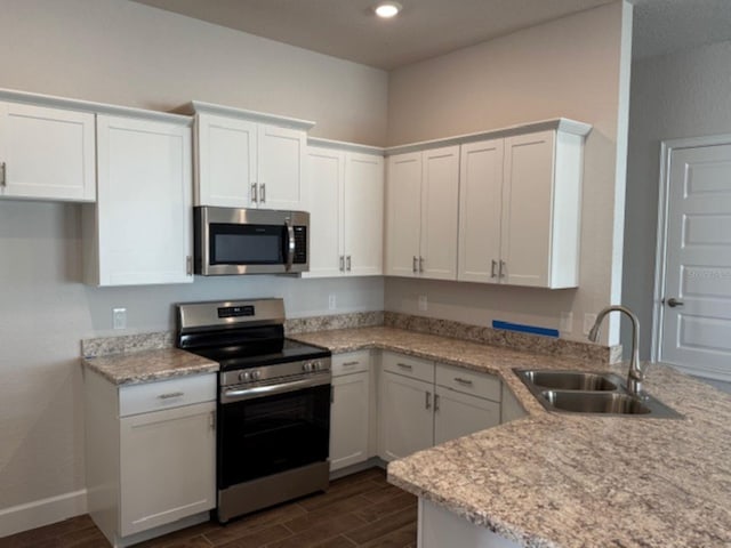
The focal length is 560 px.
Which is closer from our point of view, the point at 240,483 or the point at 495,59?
the point at 240,483

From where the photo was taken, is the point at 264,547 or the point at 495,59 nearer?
the point at 264,547

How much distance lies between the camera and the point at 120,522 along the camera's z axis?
268 centimetres

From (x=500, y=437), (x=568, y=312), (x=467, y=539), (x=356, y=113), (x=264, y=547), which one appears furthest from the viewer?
(x=356, y=113)

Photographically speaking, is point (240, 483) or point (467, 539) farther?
point (240, 483)

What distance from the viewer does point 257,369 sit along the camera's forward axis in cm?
301

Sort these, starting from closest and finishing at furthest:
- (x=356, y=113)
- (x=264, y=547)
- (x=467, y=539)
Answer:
1. (x=467, y=539)
2. (x=264, y=547)
3. (x=356, y=113)

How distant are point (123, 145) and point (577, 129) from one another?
7.93 feet

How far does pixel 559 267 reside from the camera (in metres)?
3.12

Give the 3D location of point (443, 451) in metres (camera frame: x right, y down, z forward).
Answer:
(0.24, 0.55, 1.72)

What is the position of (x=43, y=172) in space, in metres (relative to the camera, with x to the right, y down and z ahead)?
(-1.50, -0.47, 2.60)

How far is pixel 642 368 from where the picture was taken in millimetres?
2924

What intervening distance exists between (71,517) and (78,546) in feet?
1.03

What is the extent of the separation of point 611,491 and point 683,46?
135 inches

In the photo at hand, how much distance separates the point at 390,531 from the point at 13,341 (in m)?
2.20

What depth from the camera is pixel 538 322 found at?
11.3 feet

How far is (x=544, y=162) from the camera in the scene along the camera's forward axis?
10.0 ft

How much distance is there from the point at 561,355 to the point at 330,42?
2514 mm

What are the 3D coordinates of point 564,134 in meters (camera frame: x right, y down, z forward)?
(1.09, -0.77, 3.05)

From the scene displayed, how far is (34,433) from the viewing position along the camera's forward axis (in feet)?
9.66

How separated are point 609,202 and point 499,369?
113cm

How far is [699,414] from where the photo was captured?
2.12m

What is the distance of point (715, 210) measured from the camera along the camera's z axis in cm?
376
